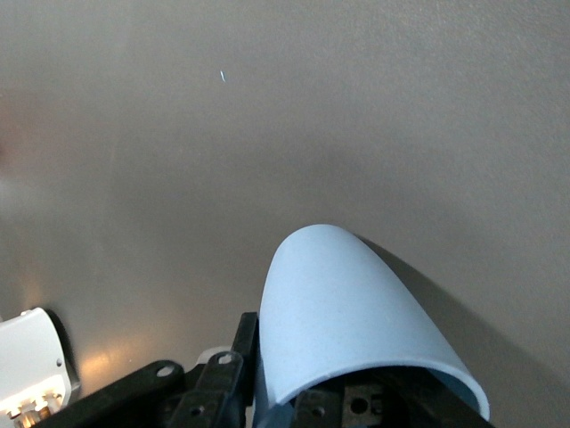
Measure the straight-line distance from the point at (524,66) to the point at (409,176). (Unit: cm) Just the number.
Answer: 6.7
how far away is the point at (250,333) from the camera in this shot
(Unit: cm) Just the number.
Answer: 14.2
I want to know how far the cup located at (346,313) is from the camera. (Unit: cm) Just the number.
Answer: 11.6
